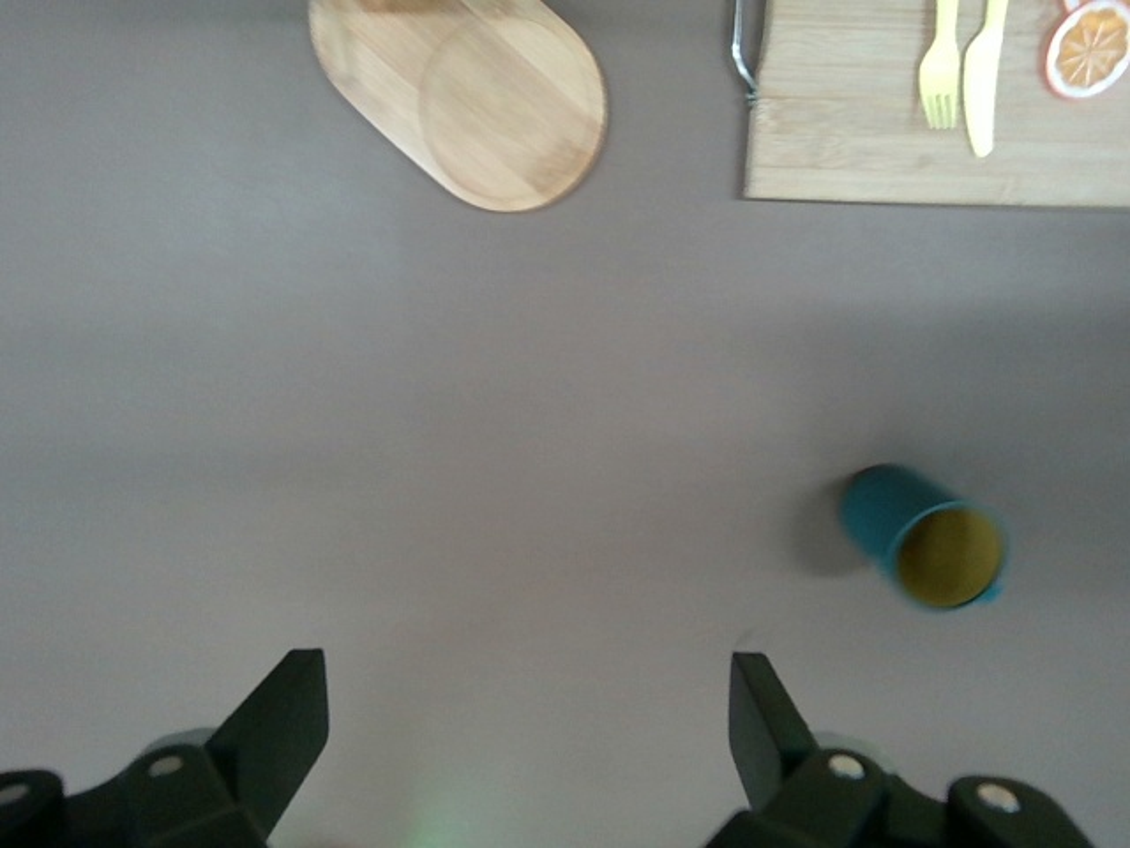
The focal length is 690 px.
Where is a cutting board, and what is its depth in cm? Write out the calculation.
Location: (484, 89)
Endpoints: (355, 106), (604, 106)
Apparent size = 604 - 355 = 249 px
Physical size: about 17.5 cm
Distance = focal length * physical size / apparent size = 690 * 17.5 / 249 = 48.5 cm
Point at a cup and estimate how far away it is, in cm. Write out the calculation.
Location: (931, 539)
Endpoints: (897, 585), (947, 492)
Apparent size = sqrt((947 - 897)^2 + (585 - 492)^2) = 106 px
Physical size: about 7.6 cm
Distance = focal length * physical size / apparent size = 690 * 7.6 / 106 = 49.5 cm
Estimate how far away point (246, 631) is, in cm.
58.8
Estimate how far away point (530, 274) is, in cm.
51.5
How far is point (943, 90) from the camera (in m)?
0.46
